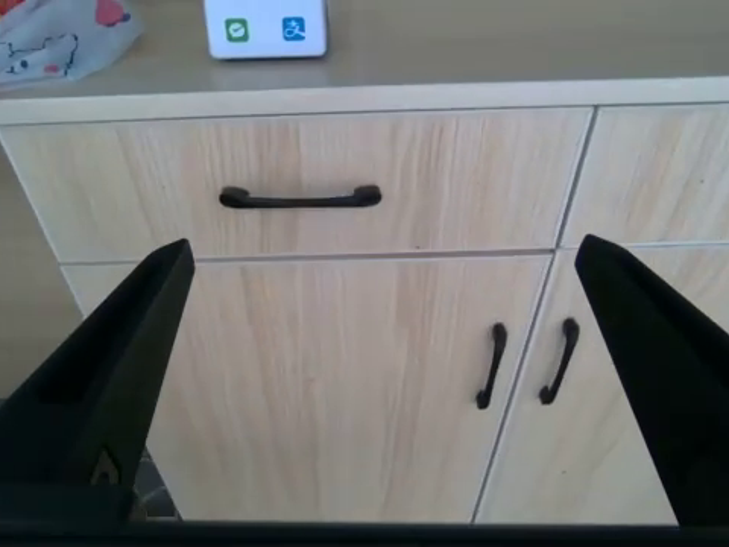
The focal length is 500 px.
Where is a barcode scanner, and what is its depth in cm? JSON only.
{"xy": [266, 31], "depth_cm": 38.8}
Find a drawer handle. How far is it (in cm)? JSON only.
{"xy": [299, 202], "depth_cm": 40.0}
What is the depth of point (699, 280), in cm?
50.9
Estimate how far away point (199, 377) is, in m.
0.564
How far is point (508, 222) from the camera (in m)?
0.439
